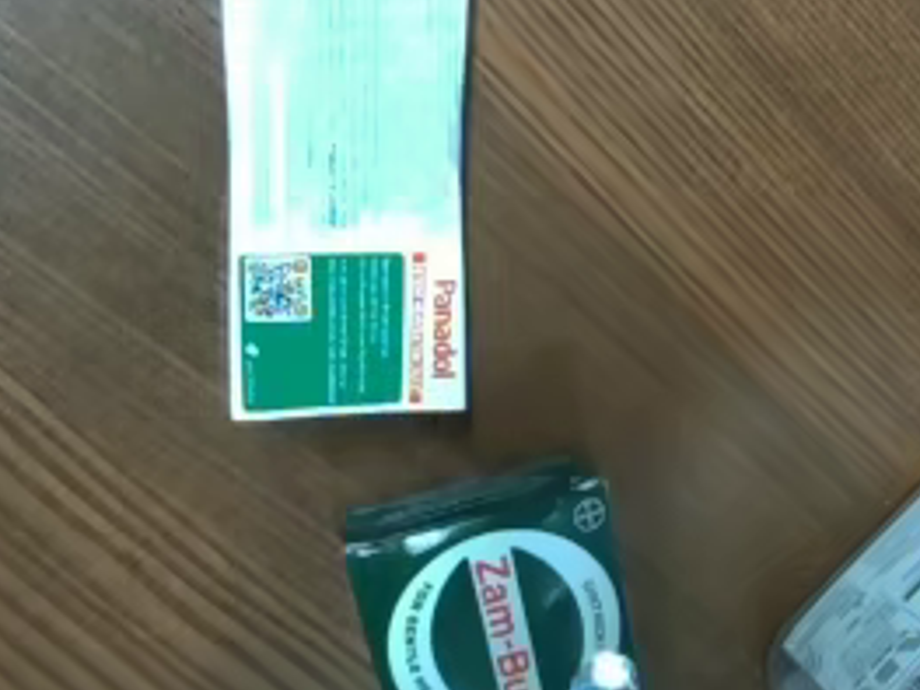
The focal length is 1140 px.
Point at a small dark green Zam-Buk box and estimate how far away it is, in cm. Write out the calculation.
Location: (484, 569)
Opposite edges: (367, 645), (622, 581)
Apparent size = √((622 − 367)² + (645 − 581)²) = 263 px
True size ≈ 6.1 cm
Distance from the camera = focal length × true size / apparent size = 1140 × 6.1 / 263 = 26.4 cm
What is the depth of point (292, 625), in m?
0.282
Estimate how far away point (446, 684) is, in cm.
26.4
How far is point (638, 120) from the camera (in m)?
0.269
